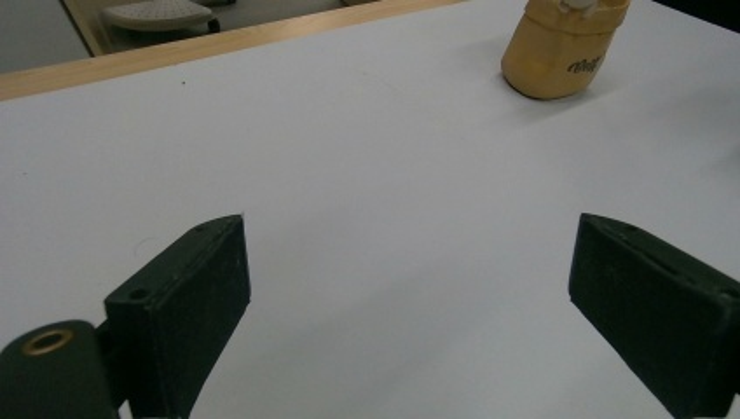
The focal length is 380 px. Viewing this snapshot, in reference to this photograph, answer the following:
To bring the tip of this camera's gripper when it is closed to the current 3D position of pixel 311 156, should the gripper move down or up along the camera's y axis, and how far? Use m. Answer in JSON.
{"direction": "up", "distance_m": 0.047}

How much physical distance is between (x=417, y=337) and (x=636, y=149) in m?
0.24

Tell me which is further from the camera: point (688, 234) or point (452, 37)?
point (452, 37)

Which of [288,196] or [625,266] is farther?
[288,196]

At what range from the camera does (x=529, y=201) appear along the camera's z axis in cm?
25.5

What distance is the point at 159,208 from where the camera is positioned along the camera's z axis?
24.1 centimetres

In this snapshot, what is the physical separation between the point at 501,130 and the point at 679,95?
19.3cm

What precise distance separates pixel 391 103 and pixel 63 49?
50.04 inches

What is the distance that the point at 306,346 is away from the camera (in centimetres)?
18.6

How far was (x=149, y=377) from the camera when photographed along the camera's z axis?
0.06 m

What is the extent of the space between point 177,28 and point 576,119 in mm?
1760

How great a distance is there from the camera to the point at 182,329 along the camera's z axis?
0.07m

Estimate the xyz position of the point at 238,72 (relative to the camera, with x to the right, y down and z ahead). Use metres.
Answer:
(-0.123, -0.128, 0.352)

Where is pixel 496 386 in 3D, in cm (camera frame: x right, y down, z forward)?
(5.9, 8.3, 17.6)

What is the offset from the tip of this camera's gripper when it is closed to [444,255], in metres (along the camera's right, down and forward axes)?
(0.034, 0.020, 0.111)

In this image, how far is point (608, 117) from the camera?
0.32 meters

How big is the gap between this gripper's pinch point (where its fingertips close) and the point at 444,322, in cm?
10.1

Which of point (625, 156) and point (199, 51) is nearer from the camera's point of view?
point (625, 156)

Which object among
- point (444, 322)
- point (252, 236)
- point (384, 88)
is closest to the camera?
point (444, 322)

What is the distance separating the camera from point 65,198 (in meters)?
0.24

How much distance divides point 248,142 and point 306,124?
0.156 feet

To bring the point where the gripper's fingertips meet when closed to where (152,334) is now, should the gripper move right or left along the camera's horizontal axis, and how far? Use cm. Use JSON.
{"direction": "left", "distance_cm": 4.5}

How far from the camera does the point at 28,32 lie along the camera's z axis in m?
1.04

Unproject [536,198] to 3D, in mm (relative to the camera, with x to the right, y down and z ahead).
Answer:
(113, -8, 257)

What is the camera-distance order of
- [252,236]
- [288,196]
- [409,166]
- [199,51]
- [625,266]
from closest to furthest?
1. [625,266]
2. [252,236]
3. [288,196]
4. [409,166]
5. [199,51]

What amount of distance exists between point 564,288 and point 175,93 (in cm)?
33.5

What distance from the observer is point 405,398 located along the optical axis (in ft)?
0.56
